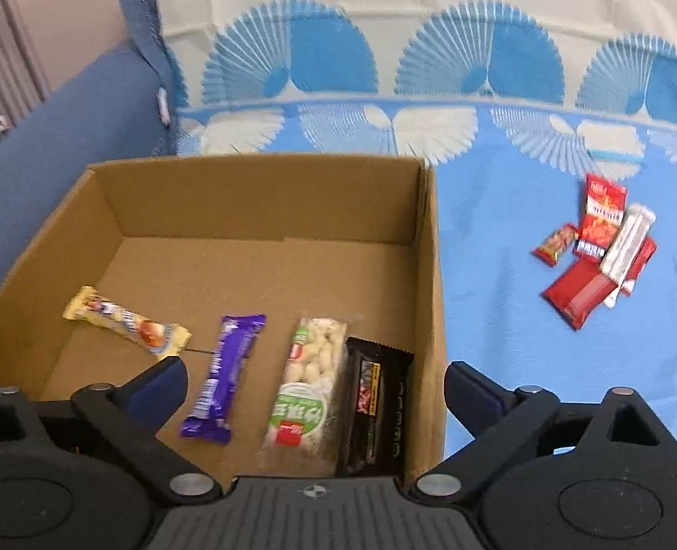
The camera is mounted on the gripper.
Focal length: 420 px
the blue bedsheet located at (517, 338) to the red packets located at (596, 254) straight line	159 millimetres.
range to the red packets located at (596, 254)	416 millimetres.
the cardboard box located at (428, 282) distance to camera	278 millimetres.
direct distance the cardboard box located at (428, 282)–the spot at pixel (278, 460)	158 millimetres.
depth reading for the blue bedsheet located at (517, 338)	368 millimetres.
camera-to-spot at pixel (481, 223) distance	468 millimetres.
the spot at pixel (278, 460) camera depth	264 millimetres.
